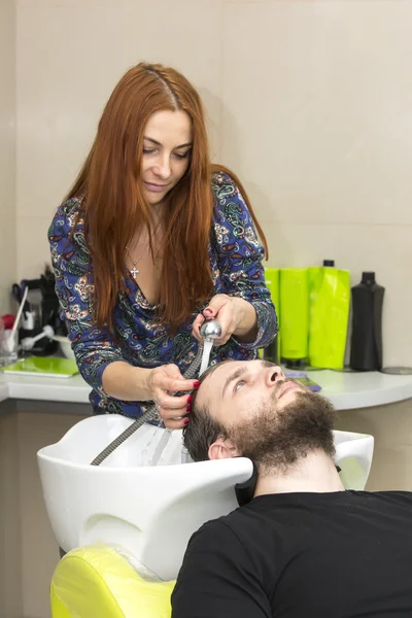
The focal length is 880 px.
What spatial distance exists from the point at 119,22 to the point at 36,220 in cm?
65

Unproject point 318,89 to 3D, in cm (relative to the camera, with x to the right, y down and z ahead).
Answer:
(33, -64, 253)

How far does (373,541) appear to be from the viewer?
1.33 m

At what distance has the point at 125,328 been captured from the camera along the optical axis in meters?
1.88

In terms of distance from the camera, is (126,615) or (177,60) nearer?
(126,615)

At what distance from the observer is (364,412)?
262 cm

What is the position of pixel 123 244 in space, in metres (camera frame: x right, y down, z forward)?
(-0.17, -0.13, 1.82)

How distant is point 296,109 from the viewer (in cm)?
255

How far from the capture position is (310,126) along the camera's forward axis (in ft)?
8.38

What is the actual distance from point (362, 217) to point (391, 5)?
60 cm

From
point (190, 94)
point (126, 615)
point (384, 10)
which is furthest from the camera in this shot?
point (384, 10)

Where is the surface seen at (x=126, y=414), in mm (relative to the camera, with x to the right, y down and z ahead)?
(-170, 224, 1861)

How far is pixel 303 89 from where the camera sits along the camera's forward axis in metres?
2.54

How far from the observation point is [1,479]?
8.73ft

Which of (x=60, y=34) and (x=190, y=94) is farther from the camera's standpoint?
(x=60, y=34)

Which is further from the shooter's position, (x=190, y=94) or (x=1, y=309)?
(x=1, y=309)

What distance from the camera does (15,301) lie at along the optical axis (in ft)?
8.96

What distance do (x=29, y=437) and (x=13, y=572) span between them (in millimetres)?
441

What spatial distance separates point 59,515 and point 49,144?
56.8 inches

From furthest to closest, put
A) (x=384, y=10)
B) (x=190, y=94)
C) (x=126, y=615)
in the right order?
(x=384, y=10)
(x=190, y=94)
(x=126, y=615)

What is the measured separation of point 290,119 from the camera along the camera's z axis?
101 inches

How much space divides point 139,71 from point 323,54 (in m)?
0.93

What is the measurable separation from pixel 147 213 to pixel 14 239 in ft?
3.47
